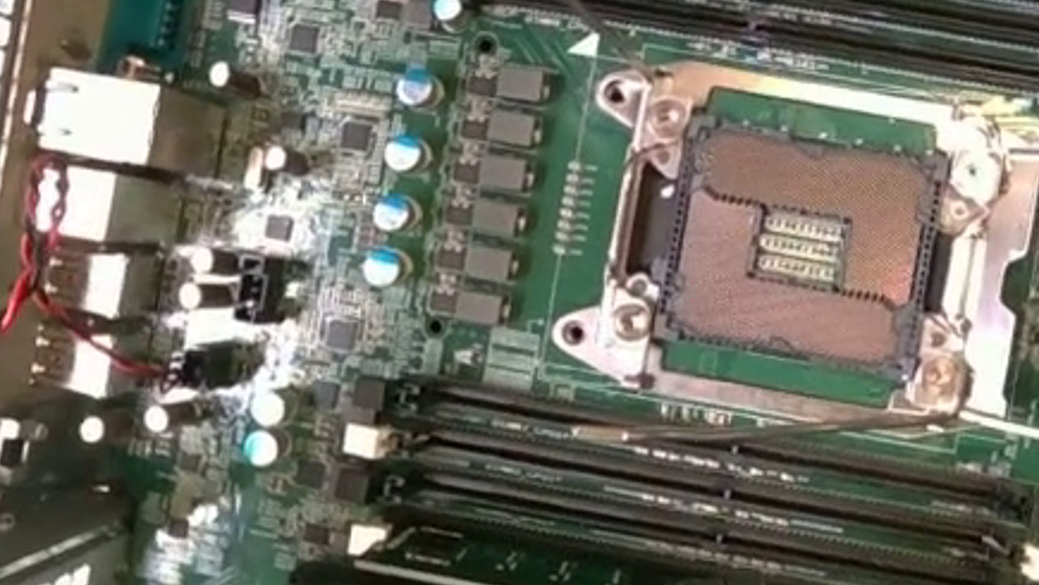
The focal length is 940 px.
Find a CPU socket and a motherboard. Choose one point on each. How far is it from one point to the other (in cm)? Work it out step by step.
CPU socket: pixel (765, 239), depth ≈ 21.6 cm
Motherboard: pixel (920, 251), depth ≈ 21.2 cm
Difference in the image plane ≈ 3.5 cm
Depth difference = 21.6 − 21.2 = 0.4 cm
Total distance = √(difference in the image plane² + depth difference²) = √(3.5² + 0.4²) = 3.5 cm
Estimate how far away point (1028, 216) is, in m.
0.20
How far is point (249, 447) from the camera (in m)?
0.21
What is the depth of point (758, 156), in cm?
21.4
